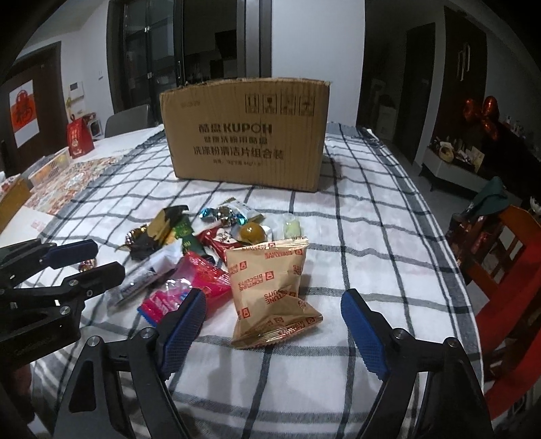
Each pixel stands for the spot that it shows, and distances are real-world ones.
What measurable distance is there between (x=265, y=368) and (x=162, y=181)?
12.94 inches

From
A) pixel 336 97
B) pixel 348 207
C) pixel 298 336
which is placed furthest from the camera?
pixel 336 97

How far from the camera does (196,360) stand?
12.6 cm

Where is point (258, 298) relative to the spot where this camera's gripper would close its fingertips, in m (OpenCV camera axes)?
(-0.011, 0.006, 0.002)

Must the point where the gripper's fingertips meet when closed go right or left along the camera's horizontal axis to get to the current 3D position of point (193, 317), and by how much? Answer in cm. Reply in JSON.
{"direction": "left", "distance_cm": 4.1}

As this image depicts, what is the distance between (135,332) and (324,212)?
0.245 meters

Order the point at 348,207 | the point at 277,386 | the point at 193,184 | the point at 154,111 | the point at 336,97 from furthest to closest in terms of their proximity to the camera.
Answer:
the point at 154,111 → the point at 336,97 → the point at 193,184 → the point at 348,207 → the point at 277,386

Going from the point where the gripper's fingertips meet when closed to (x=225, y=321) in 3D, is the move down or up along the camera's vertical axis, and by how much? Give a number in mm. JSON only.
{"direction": "down", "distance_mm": 34}

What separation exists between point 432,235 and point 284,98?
254mm

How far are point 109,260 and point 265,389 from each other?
21.9 centimetres

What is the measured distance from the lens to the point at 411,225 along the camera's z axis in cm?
23.6

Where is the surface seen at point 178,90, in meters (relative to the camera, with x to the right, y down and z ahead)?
(-0.126, -0.188, 0.208)

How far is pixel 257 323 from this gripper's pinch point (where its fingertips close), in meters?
0.026

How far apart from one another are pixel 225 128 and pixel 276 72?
1239 millimetres

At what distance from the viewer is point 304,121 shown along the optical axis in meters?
0.213

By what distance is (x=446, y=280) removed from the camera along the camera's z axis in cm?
16.8

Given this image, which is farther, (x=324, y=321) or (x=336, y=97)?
(x=336, y=97)

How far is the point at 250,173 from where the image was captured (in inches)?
11.11

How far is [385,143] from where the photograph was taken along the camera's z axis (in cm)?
271.0

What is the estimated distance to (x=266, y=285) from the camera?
0.133 metres

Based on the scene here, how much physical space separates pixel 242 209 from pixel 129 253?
147mm

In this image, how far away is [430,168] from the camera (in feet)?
5.610

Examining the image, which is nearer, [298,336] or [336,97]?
[298,336]

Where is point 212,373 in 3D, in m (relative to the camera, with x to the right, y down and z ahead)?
(-0.044, 0.101, 0.120)

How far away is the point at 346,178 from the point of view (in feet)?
1.047

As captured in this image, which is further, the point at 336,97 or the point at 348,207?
the point at 336,97

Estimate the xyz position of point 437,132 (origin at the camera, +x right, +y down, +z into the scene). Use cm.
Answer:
(184.0, -112.6, 158.7)
